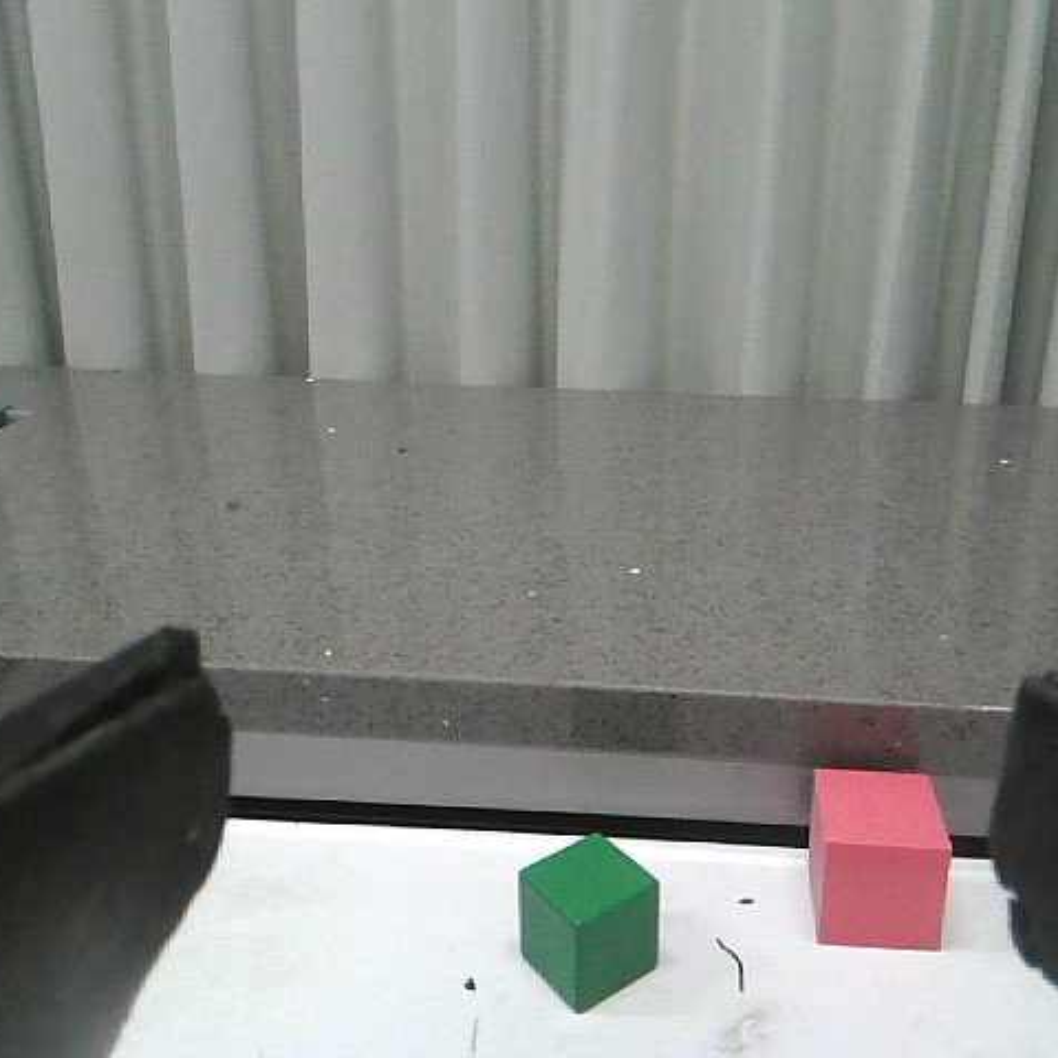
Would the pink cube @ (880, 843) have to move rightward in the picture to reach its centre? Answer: No.
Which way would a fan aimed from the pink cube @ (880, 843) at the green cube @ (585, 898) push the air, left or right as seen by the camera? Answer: Left.
